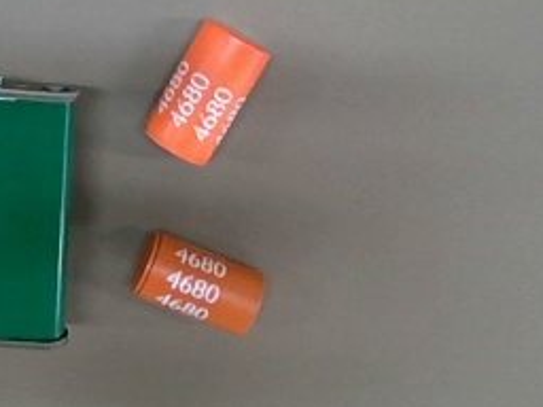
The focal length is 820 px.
At full length, the orange cylinder at (187, 278) measures close to 8.4 centimetres.
The orange cylinder at (187, 278) has a width of 4.5 centimetres.
The scene depth at the orange cylinder at (187, 278) is 53.0 centimetres.
